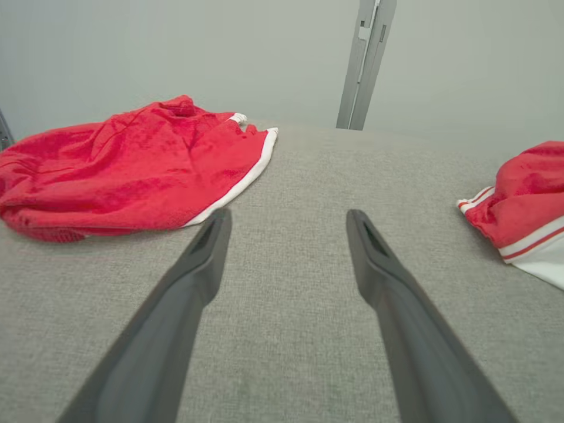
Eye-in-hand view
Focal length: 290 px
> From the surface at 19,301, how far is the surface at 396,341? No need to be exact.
Around 24cm.
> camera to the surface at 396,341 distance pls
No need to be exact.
Around 7cm.
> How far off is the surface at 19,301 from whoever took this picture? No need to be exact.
Around 19cm.
